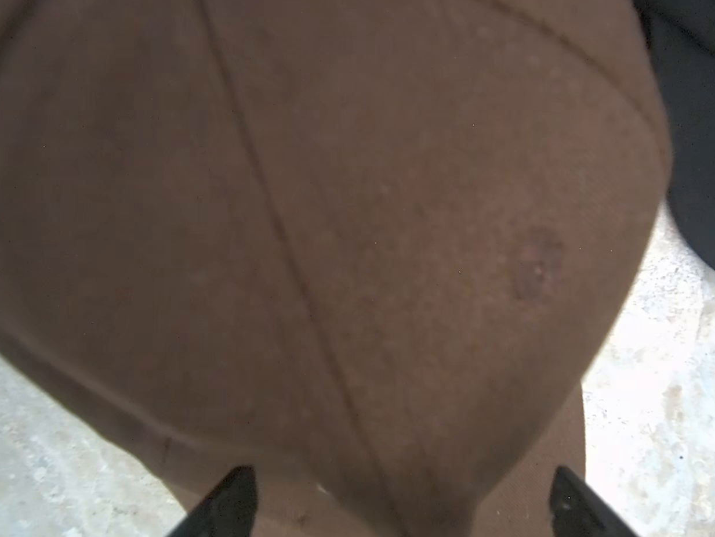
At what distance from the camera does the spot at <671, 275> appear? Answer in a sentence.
The spot at <671, 275> has a depth from the camera of 17cm.
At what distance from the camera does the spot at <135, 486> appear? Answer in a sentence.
The spot at <135, 486> has a depth from the camera of 16cm.
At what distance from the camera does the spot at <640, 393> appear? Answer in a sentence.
The spot at <640, 393> has a depth from the camera of 17cm.
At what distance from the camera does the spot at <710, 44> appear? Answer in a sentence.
The spot at <710, 44> has a depth from the camera of 14cm.
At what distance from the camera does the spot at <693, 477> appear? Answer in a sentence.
The spot at <693, 477> has a depth from the camera of 17cm.
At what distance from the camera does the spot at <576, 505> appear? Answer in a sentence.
The spot at <576, 505> has a depth from the camera of 8cm.
